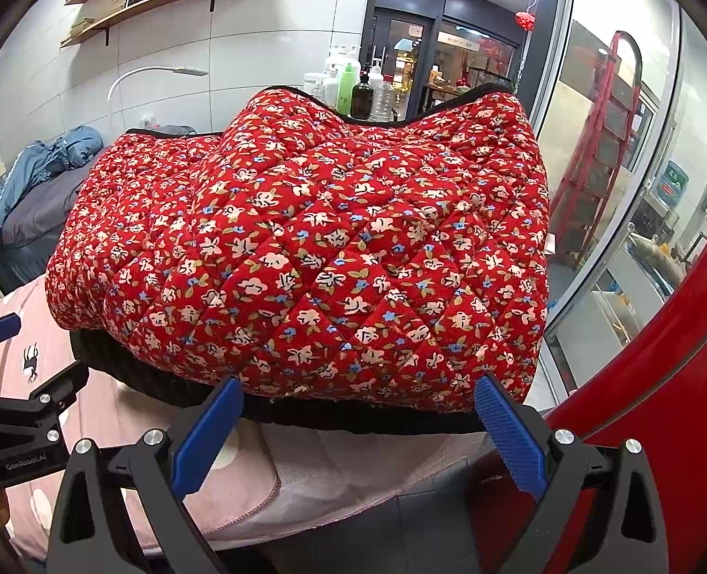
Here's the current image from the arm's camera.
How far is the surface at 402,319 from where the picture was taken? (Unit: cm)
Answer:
14.5
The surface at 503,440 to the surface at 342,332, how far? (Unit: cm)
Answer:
8.9
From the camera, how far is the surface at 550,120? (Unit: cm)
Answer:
130.1
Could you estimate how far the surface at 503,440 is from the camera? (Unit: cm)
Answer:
8.1
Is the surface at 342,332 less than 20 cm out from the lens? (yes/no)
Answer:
yes
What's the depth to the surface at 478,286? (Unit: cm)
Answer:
15.6
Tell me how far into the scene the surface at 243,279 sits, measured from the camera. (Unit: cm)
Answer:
13.4
